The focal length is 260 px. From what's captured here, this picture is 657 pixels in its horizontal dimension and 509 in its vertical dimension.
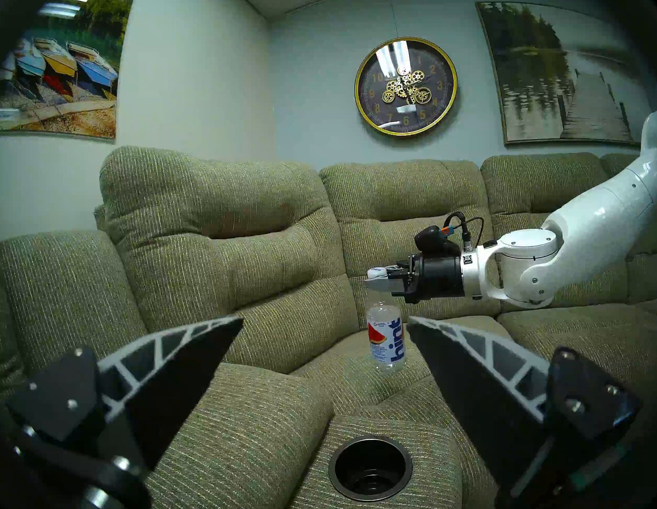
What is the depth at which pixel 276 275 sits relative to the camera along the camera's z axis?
73.4 centimetres

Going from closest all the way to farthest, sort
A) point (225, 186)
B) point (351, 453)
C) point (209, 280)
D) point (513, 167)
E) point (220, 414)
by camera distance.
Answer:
point (220, 414) < point (351, 453) < point (209, 280) < point (225, 186) < point (513, 167)

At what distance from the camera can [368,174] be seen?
1022mm

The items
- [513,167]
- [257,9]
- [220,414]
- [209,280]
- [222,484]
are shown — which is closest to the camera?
[222,484]

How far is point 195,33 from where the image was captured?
1047 mm

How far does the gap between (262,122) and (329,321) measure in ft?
4.630

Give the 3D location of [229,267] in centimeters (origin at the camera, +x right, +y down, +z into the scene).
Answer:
(-25.3, 3.3, 63.8)

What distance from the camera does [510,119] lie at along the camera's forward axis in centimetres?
118.2

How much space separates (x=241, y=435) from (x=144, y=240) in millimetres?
481

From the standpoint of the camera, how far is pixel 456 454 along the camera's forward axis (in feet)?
1.021

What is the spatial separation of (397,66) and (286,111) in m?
0.774

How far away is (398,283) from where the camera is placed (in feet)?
1.300

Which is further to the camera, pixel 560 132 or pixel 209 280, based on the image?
pixel 560 132

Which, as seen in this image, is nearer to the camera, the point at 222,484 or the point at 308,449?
the point at 222,484

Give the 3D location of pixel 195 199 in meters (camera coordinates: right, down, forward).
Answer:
(-0.334, -0.138, 0.610)

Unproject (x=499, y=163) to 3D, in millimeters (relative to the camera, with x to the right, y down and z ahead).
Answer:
(743, -392, 1016)

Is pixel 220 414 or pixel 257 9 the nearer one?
pixel 220 414

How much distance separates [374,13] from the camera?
1356mm

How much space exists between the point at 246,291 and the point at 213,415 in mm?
395

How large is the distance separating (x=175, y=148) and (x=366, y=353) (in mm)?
1114

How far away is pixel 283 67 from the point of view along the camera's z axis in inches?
64.41

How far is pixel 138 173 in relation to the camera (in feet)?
1.741

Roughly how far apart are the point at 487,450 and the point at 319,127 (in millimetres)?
1796
